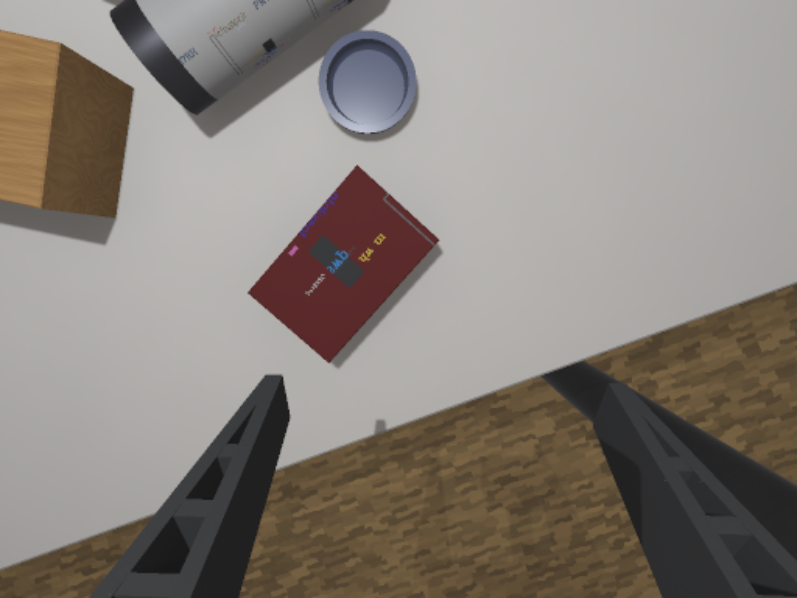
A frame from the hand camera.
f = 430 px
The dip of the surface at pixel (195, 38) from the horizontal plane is 33 deg.
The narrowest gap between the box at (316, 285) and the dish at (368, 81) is 2.1 cm.
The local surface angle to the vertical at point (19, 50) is 90 deg.
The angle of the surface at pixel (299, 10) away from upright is 22 deg.
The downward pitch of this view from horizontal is 84 deg.
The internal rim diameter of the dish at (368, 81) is 4.8 cm.
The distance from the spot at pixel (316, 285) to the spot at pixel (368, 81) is 12.7 cm.
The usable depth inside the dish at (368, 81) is 0.8 cm.
